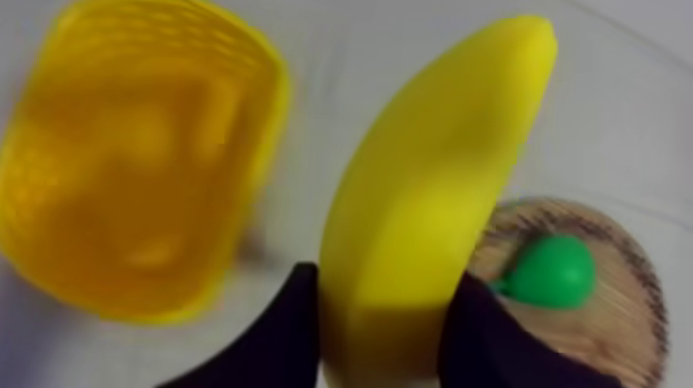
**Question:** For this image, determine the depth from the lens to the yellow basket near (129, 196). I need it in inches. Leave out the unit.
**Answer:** 16.6

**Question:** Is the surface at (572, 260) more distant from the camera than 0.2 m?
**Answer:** Yes.

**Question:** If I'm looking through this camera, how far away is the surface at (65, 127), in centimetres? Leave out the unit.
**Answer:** 38.0

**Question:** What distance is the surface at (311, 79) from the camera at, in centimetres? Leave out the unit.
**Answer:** 47.8

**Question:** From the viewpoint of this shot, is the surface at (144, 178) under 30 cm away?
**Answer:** No.

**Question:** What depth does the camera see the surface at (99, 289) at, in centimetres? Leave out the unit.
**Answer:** 35.9

